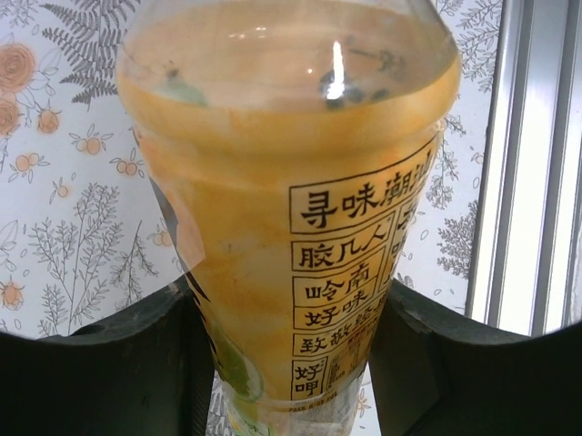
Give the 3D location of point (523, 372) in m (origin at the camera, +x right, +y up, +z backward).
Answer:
(0.029, -0.019, -0.044)

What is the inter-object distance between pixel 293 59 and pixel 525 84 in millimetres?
258

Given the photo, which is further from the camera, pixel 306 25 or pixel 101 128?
pixel 101 128

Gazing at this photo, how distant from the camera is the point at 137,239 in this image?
268 mm

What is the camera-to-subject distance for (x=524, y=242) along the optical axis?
0.241 meters

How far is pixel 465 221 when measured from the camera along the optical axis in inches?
9.66

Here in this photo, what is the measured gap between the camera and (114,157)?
27.3cm

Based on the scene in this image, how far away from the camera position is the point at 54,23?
11.21 inches

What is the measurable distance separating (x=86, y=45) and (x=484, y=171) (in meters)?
0.317

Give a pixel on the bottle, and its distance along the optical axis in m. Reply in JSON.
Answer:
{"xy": [291, 182], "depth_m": 0.060}

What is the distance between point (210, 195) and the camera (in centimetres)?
6.6

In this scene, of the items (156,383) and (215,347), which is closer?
(156,383)

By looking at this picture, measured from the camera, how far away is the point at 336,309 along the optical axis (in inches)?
3.10

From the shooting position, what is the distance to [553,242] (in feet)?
0.785

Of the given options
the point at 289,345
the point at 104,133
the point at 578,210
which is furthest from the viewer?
the point at 104,133

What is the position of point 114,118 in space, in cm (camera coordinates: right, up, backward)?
(-13.5, 7.8, -27.5)

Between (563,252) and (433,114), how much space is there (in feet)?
0.794
